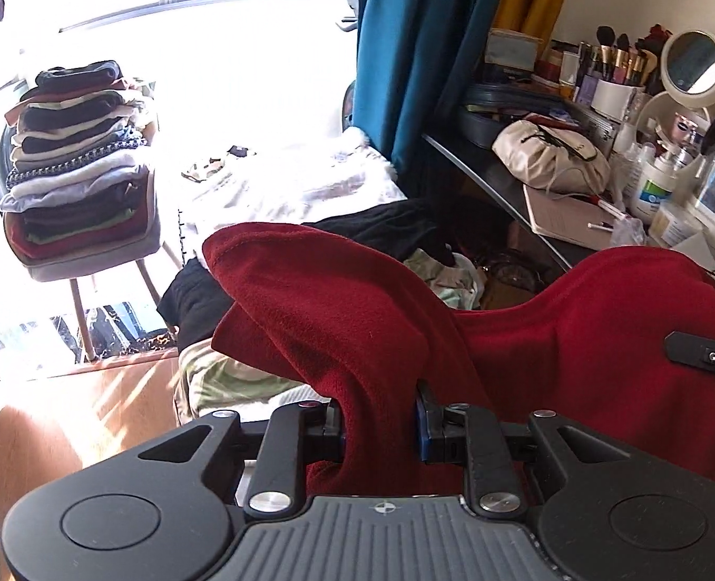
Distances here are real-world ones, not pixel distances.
Between point (131, 58) and point (281, 115), the distance is 1020 millimetres.
The Euclidean distance from point (596, 53) to point (324, 164) measures 732 millimetres.
For point (360, 146) versus point (274, 90), the deeper object is point (274, 90).
From where the picture was taken, point (324, 164) is about 920 millimetres away.
In this image, the depth of point (131, 58) is roughly 1665 millimetres.
From the viewpoint of this photo, point (64, 227) is 827 millimetres away.
In camera coordinates, point (596, 53) has a depth of 685 millimetres.
